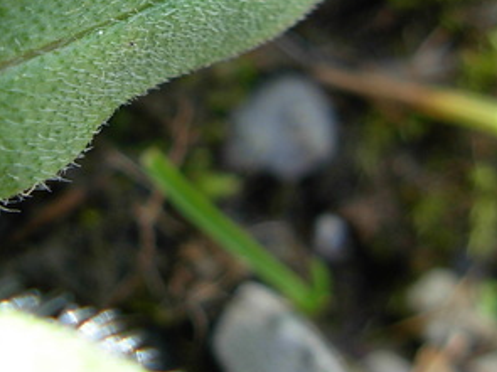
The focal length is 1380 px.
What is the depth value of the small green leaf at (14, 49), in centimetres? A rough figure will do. Its depth is about 7 centimetres.
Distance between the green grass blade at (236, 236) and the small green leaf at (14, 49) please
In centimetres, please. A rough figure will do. Looks like 4 centimetres.
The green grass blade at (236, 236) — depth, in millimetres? The green grass blade at (236, 236) sits about 104 millimetres away.
